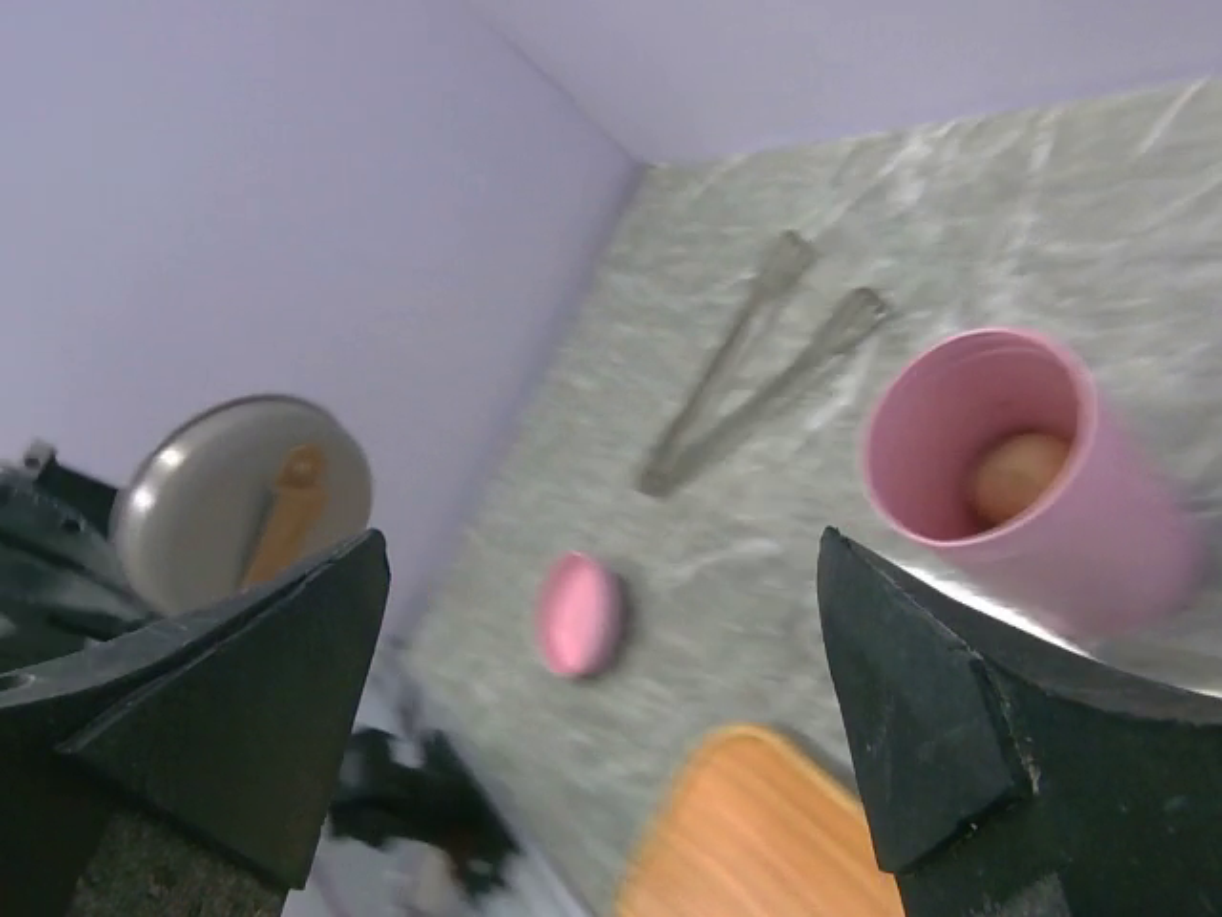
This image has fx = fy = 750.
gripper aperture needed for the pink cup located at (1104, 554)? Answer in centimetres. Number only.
9.2
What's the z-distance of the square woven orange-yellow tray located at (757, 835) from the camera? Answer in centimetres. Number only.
48.4
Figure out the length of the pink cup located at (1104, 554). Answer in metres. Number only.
0.179
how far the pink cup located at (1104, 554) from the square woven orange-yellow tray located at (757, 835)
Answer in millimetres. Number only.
283
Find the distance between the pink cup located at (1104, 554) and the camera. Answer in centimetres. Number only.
33.4
